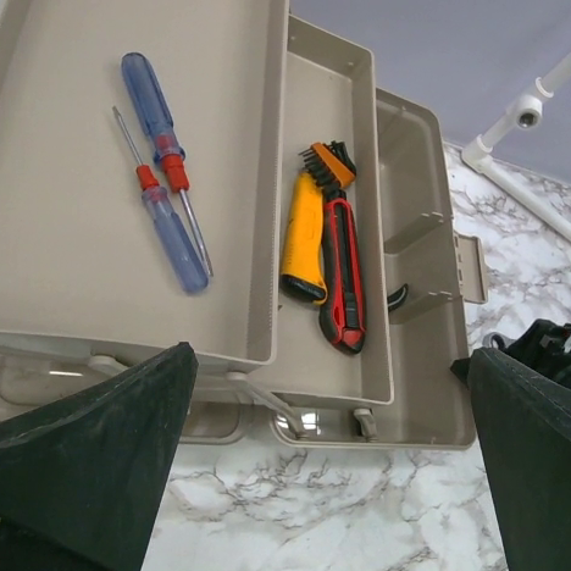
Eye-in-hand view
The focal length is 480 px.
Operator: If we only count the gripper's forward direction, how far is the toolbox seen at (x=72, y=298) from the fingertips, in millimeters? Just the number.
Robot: 86
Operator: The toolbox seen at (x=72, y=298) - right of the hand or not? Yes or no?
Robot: No.
